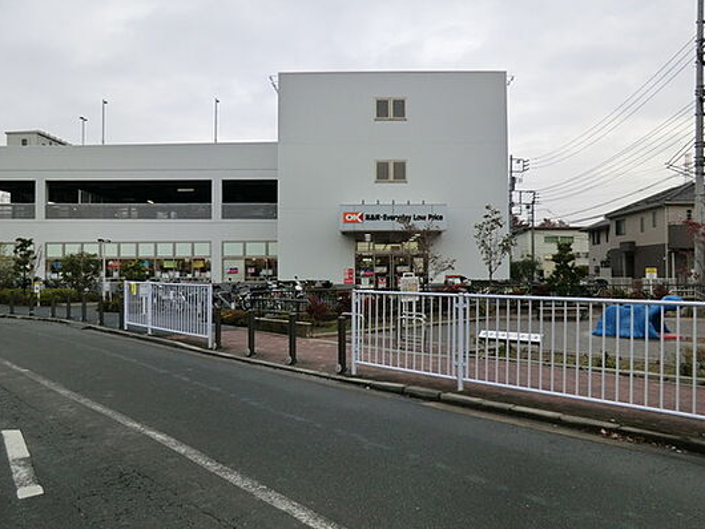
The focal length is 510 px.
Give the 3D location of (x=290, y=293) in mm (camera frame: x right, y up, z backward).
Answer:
(-2150, -992, -17716)

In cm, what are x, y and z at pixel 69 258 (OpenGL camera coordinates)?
(-1505, 32, -2722)

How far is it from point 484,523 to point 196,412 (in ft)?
12.9

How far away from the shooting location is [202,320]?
12.1 m

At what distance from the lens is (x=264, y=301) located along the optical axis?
53.6 ft

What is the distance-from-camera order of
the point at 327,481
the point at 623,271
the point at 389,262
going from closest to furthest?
the point at 327,481, the point at 389,262, the point at 623,271

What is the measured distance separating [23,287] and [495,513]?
2994cm

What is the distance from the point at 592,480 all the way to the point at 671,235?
38.4m

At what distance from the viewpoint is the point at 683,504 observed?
12.2ft

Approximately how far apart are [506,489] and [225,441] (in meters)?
2.69

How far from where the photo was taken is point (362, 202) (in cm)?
2723

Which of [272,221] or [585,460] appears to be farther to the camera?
[272,221]

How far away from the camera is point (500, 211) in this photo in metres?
26.4

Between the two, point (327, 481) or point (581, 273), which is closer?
point (327, 481)

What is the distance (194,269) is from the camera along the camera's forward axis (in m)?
32.6

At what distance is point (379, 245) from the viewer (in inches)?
1062

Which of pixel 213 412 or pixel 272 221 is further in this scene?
pixel 272 221

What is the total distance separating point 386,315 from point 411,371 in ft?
3.36

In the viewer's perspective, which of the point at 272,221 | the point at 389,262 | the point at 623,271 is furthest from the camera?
the point at 623,271

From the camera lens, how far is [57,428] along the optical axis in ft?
18.1

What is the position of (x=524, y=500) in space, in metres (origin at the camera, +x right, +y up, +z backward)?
(1.27, -1.74, -3.75)

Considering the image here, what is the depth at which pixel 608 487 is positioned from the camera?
403cm

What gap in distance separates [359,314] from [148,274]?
22.8 meters
